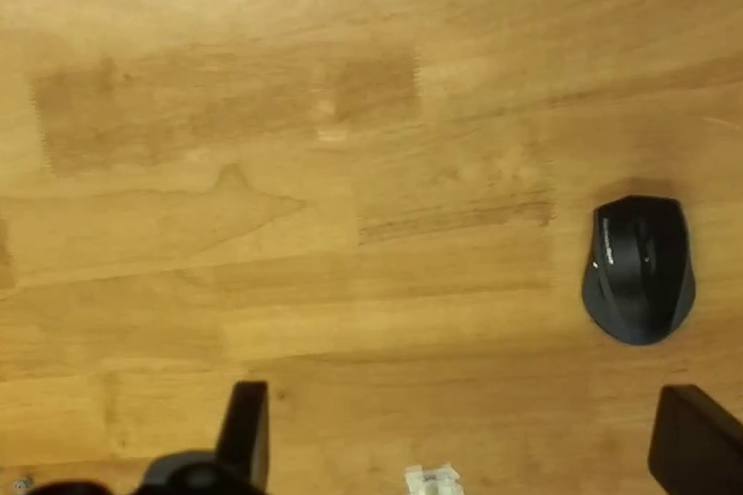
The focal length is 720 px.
Q: How far is the tabletop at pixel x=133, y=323 from where the picture was taken in m?
A: The camera is 0.566 m from the tabletop.
Q: What does the black mouse measure lengthwise in m?
A: Roughly 0.100 m at its longest.
